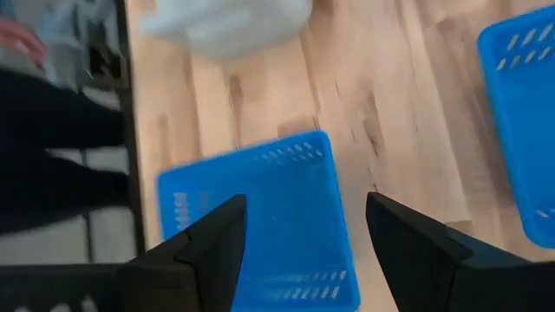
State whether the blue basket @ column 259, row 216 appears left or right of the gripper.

left

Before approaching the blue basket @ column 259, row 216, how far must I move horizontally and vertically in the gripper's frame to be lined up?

3.2 cm left, 8.6 cm down

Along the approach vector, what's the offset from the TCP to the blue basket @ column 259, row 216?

approximately 12.4 cm

